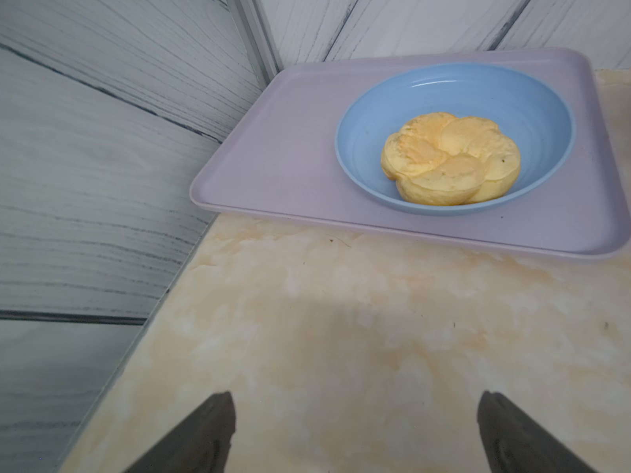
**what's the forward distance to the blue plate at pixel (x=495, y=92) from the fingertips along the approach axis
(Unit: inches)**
About 9.2 in.

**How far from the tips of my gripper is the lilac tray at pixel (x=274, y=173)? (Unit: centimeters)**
About 22.4 cm.

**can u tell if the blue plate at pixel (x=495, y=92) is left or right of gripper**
Right.

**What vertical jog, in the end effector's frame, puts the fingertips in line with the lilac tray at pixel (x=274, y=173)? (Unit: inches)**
Up: 1.2 in.

